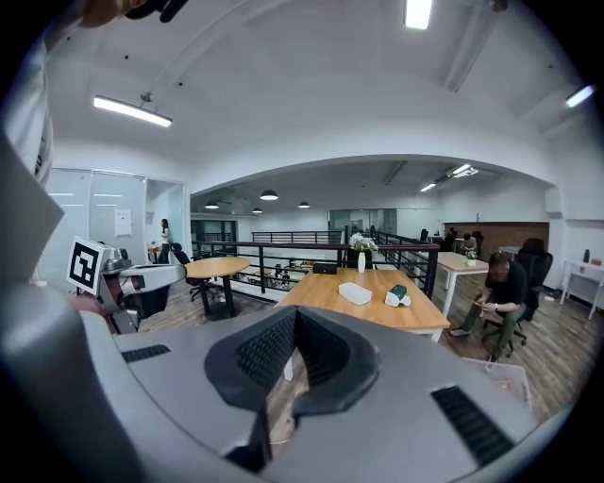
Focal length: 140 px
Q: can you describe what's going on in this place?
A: it's an open office space with white walls, a wood-look floor and several wooden-topped tables near a dark railing. a person in a dark top sits hunched over on the right, and a few others are further back. part of a grey gripper fills the foreground.
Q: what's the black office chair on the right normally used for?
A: sitting at a desk
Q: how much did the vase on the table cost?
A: can't tell from the photo
Q: Which has the lower depth value, pixel (209,140) or the container at pixel (354,294)?
A: container at pixel (354,294)
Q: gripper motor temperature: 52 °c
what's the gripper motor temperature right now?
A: 52 °c
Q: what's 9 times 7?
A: 63
